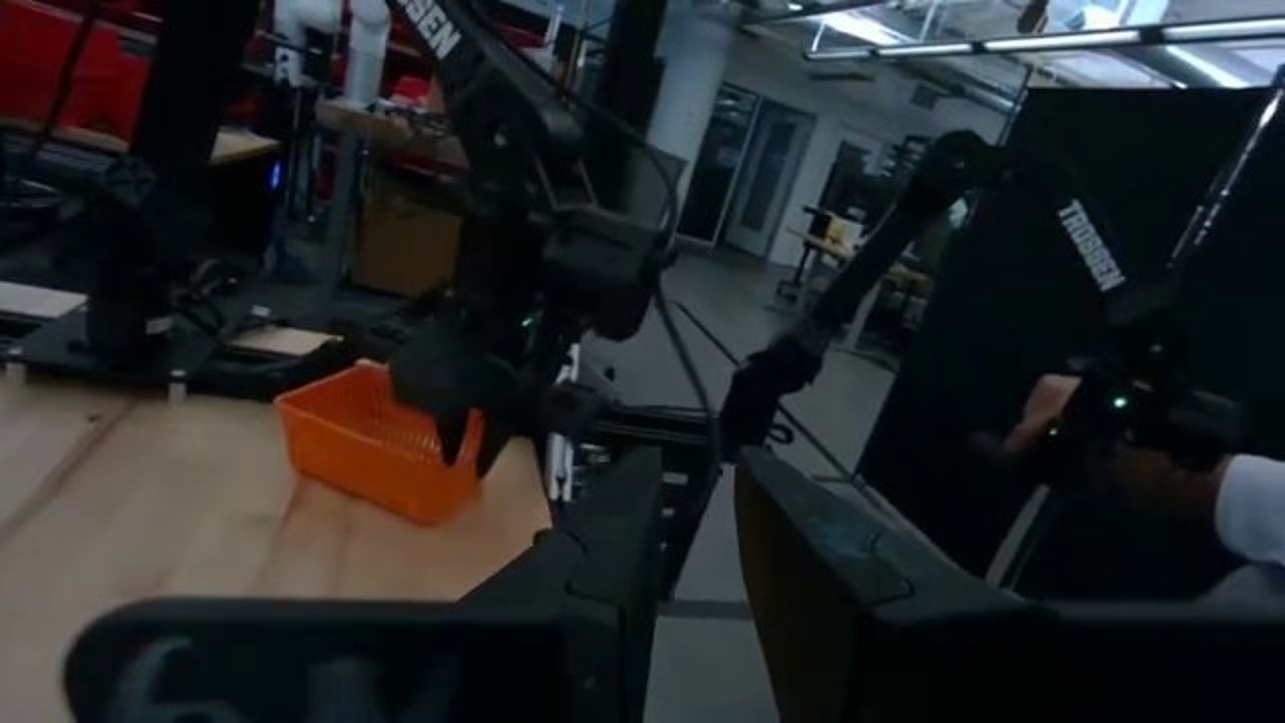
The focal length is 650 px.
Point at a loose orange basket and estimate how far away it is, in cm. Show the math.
Pixel: (370, 452)
Edge pixels: (283, 395), (481, 478)
Size in pixels = √((481 − 283)² + (478 − 395)²) = 215 px
Actual size ≈ 16.9 cm
Depth = focal length × actual size ÷ size in pixels = 650 × 16.9 ÷ 215 = 51.1 cm
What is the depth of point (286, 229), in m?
3.11
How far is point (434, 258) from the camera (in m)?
2.48
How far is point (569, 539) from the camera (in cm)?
7.1
